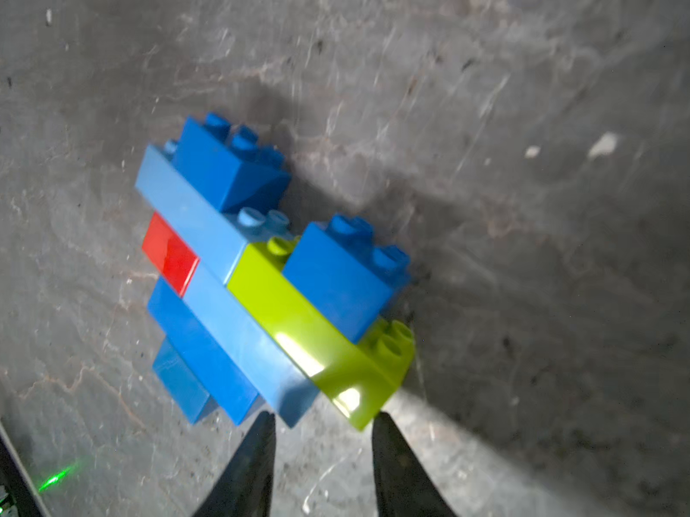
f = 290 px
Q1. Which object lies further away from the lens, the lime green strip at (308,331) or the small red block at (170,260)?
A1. the small red block

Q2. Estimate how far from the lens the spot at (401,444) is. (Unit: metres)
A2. approx. 0.077 metres

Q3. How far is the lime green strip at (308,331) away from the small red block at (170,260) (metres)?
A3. approx. 0.066 metres

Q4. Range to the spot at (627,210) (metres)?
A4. approx. 0.084 metres

